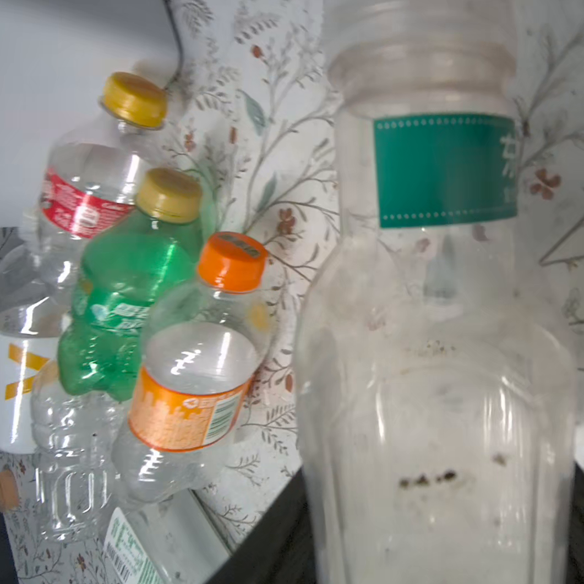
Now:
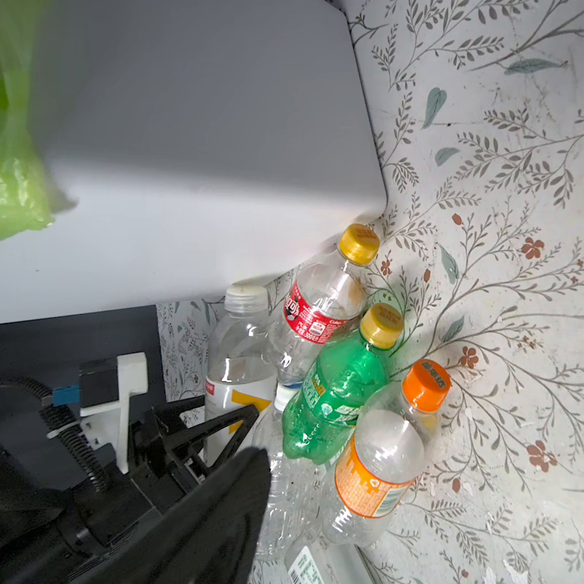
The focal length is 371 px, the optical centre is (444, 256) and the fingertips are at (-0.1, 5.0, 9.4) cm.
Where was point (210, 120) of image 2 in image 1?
out of view
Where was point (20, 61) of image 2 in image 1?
out of view
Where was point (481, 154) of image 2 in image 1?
out of view
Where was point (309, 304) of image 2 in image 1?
[70, 183]
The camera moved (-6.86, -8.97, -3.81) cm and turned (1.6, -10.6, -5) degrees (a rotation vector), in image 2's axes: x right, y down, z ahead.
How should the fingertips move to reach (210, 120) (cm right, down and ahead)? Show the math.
In image 1: out of view, so can't triangulate
Depth by eye ~ 21.5 cm
Right of the camera ~ -13.5 cm
Down from the camera ~ -7.4 cm
Offset = (right, down, depth) - fingertips = (-13.5, -7.4, 21.5) - (-0.1, 5.0, 9.4) = (-13.4, -12.4, 12.1) cm
Between the fingers? no
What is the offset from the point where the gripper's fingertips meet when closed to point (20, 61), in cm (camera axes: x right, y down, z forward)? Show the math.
In image 1: out of view, so can't triangulate
Depth by eye ~ 14.8 cm
Right of the camera ~ -17.0 cm
Down from the camera ~ -7.3 cm
Offset = (right, down, depth) - fingertips = (-17.0, -7.3, 14.8) - (-0.1, 5.0, 9.4) = (-16.9, -12.3, 5.4) cm
Between the fingers? no
